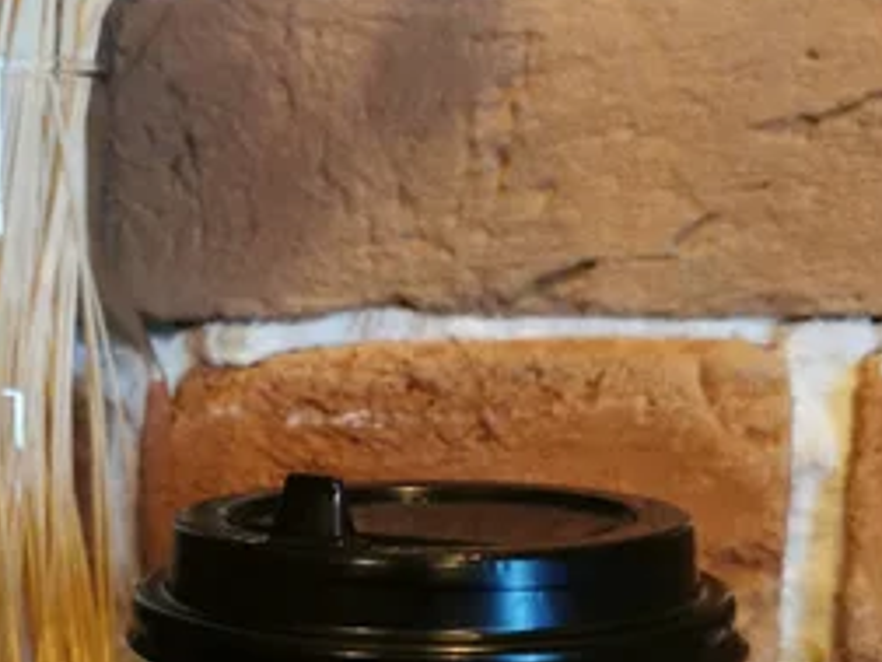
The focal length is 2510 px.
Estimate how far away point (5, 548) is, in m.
0.426
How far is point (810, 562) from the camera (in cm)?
45.0
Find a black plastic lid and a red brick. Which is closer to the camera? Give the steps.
Black plastic lid: at (435, 597), depth: about 35.3 cm
Red brick: at (512, 432), depth: about 45.5 cm
Depths: 35.3 < 45.5
Closer: black plastic lid
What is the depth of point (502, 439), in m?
0.456
